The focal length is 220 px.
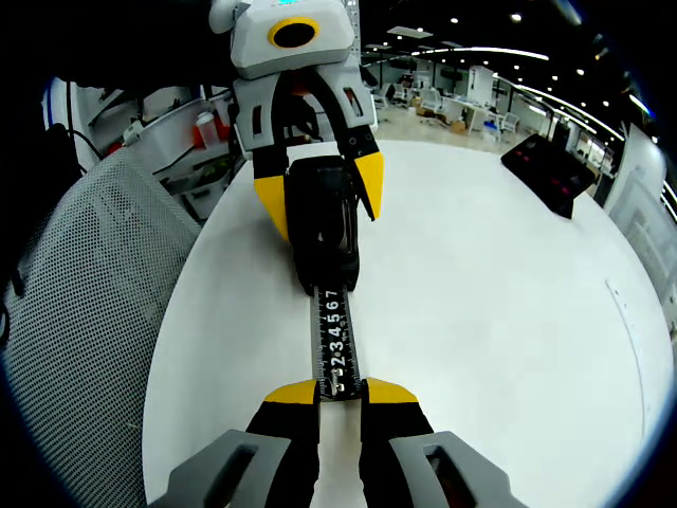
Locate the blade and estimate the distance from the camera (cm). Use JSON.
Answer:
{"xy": [333, 333], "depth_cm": 13.8}

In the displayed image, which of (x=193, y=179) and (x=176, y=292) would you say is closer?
(x=176, y=292)

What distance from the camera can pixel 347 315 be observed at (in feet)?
0.481

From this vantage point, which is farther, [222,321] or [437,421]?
[222,321]

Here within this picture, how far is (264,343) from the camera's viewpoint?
14.7 cm

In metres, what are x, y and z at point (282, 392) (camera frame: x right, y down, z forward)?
(-0.025, 0.053, 0.084)

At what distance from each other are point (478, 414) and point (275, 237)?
0.776 feet

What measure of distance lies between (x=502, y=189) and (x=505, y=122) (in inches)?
185.92

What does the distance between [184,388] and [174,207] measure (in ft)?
0.739

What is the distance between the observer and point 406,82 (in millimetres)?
3486

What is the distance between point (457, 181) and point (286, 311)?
310mm

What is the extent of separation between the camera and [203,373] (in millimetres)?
129

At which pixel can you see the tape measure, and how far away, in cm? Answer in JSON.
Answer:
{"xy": [323, 217], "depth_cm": 14.2}

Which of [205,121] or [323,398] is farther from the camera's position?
[205,121]

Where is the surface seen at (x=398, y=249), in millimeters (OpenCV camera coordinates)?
(53, -18, 202)

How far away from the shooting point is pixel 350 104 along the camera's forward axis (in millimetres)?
121

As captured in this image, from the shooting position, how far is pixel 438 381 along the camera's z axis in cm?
12.3

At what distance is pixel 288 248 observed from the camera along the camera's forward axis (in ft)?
0.699

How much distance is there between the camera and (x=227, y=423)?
10.6 cm
